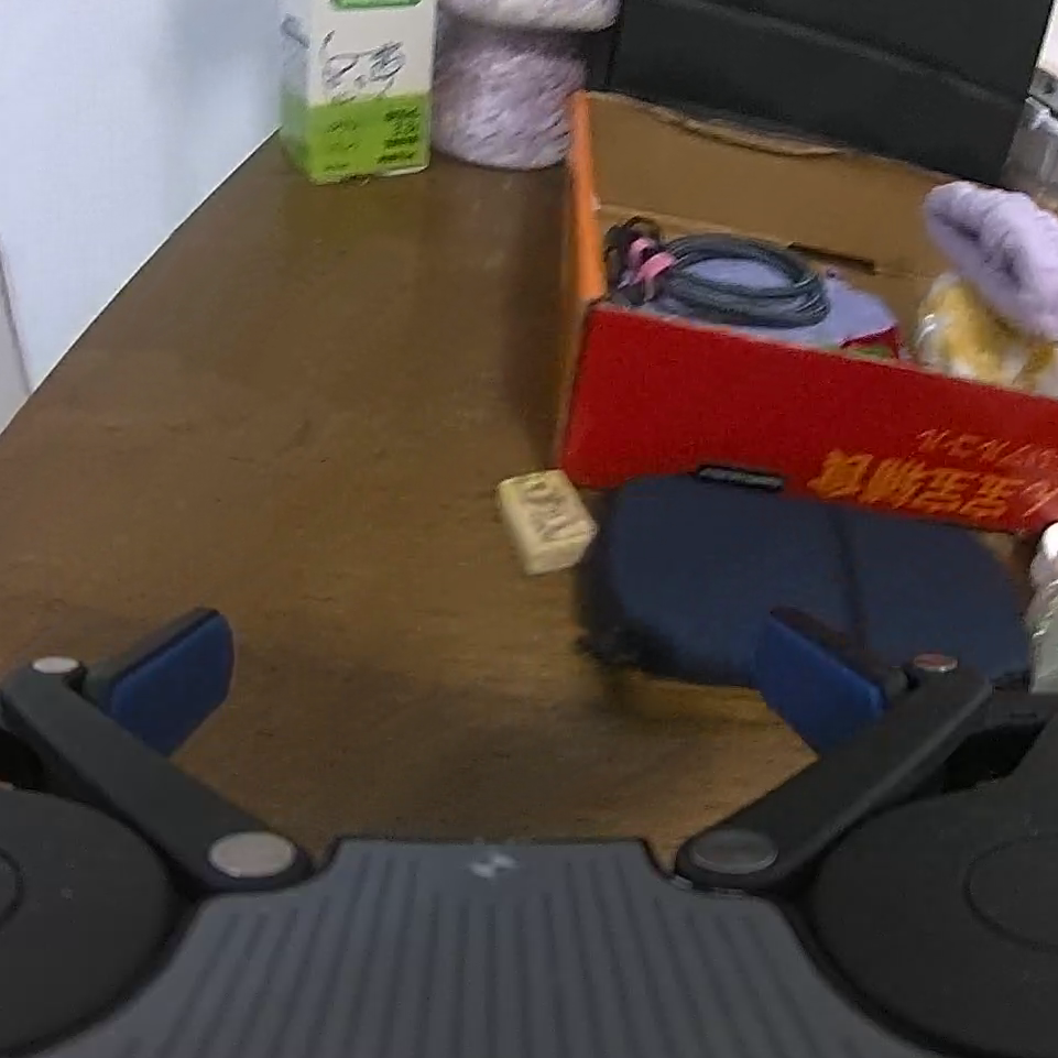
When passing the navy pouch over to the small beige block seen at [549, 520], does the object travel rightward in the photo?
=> no
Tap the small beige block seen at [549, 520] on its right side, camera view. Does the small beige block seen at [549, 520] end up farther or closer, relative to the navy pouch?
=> farther
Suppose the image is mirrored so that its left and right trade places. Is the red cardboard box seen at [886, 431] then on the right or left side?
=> left
